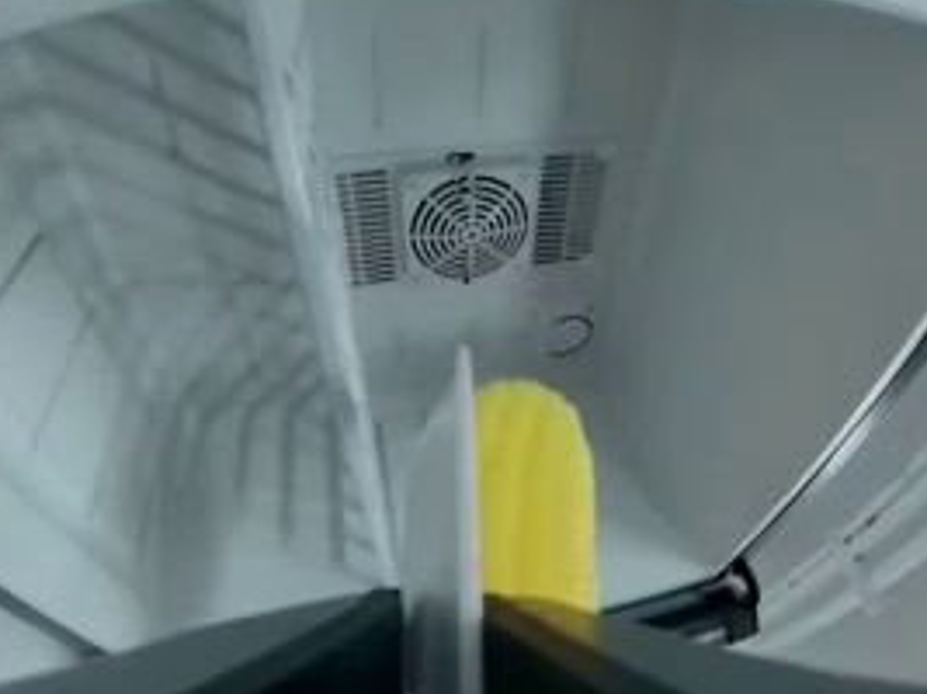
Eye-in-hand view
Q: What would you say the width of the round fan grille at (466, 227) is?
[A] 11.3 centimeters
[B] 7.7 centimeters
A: B
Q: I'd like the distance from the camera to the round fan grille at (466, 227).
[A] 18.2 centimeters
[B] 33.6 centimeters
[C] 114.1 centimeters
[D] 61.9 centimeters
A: B
